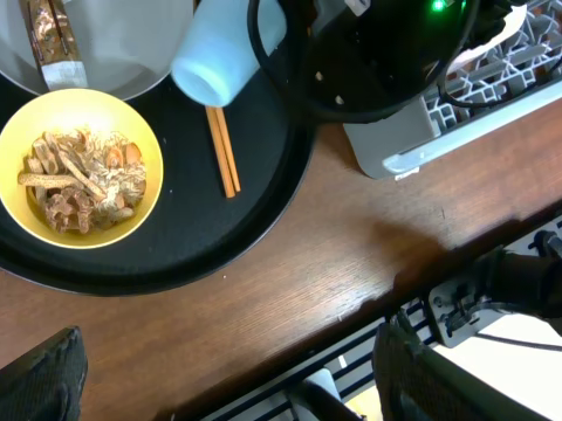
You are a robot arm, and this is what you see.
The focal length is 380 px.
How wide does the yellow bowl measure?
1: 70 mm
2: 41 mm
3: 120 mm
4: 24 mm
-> 3: 120 mm
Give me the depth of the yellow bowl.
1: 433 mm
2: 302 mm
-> 2: 302 mm
